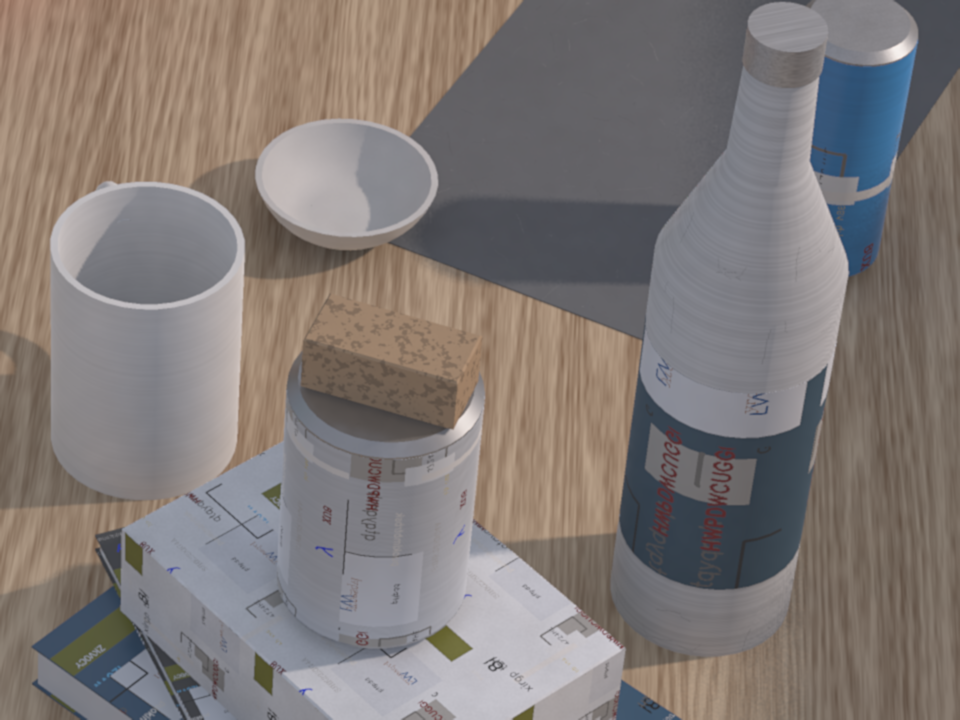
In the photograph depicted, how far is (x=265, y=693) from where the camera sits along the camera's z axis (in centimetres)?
152.4

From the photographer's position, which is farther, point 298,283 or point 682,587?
point 298,283

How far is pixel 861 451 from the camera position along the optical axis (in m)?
1.738

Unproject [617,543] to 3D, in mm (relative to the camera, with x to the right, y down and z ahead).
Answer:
(57, 76, 1644)

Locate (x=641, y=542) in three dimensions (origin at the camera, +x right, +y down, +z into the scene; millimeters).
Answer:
(66, 75, 1616)

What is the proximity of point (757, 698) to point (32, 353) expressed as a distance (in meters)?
0.363

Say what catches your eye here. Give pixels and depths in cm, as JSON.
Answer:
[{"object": "bowl", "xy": [346, 182], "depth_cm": 183.9}, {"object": "bottle", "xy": [734, 368], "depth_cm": 153.0}]

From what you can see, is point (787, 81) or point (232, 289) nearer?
point (787, 81)

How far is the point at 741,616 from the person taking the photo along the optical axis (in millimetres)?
1627

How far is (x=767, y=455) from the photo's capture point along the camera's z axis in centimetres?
156.4

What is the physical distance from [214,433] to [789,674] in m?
0.264

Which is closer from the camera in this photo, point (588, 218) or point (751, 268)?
point (751, 268)

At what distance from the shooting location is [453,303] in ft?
5.873

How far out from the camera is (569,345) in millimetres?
1775

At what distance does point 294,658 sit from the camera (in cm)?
151.4

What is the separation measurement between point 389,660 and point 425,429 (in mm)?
111

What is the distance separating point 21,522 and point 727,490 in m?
0.308

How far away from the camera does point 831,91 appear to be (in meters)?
1.741
